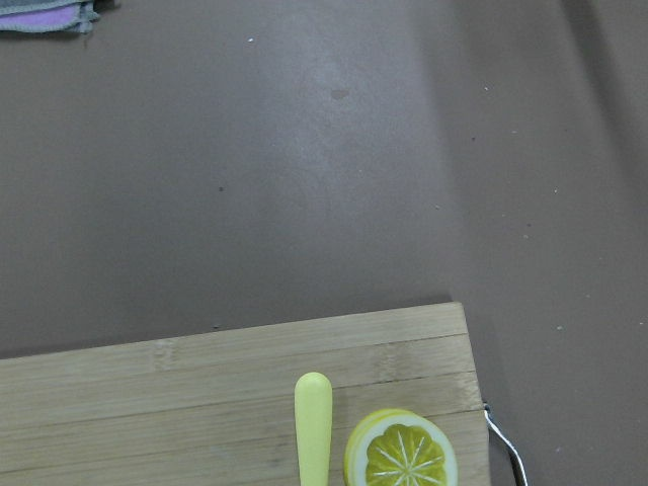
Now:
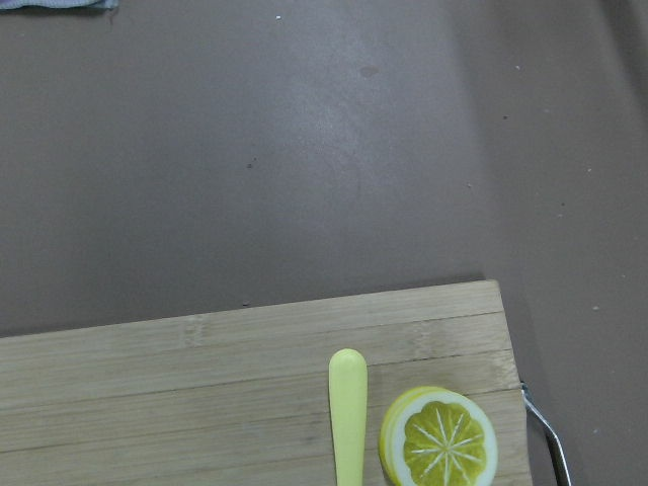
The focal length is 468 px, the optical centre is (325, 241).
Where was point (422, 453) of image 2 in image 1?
[384, 475]
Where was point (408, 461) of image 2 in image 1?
[370, 483]
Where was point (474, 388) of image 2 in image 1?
[438, 409]
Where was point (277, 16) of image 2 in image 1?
[250, 39]
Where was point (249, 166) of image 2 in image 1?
[221, 189]
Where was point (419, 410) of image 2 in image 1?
[382, 433]
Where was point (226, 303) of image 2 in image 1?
[197, 326]
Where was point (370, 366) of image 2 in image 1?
[335, 388]
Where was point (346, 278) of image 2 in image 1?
[315, 300]
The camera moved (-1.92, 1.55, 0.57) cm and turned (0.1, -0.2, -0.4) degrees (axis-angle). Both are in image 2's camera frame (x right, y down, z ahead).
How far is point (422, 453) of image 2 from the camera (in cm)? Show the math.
Match in image 1: (384, 475)
Lens distortion: small
Without the rotation = (384, 475) rotated by (-0.1, 0.2, 0.4) degrees = (384, 477)
Disparity in x = 384 − 422 = -38 px
Pixels from centre = 384 − 325 = 59 px
Depth = (focal length × move right − pixels from centre × move ahead) ÷ disparity = (468 × (-1.92) − 59 × 0.57) ÷ (-38) = (-898.56 − 33.63) ÷ (-38) = -932.19 ÷ (-38) = 24.5 cm
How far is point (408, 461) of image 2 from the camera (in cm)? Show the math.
Match in image 1: (370, 483)
Lens distortion: small
Without the rotation = (370, 483) rotated by (-0.1, 0.2, 0.4) degrees = (370, 484)
Disparity in x = 370 − 408 = -38 px
Pixels from centre = 370 − 325 = 45 px
Depth = (focal length × move right − pixels from centre × move ahead) ÷ disparity = (468 × (-1.92) − 45 × 0.57) ÷ (-38) = (-898.56 − 25.65) ÷ (-38) = -924.21 ÷ (-38) = 24.3 cm
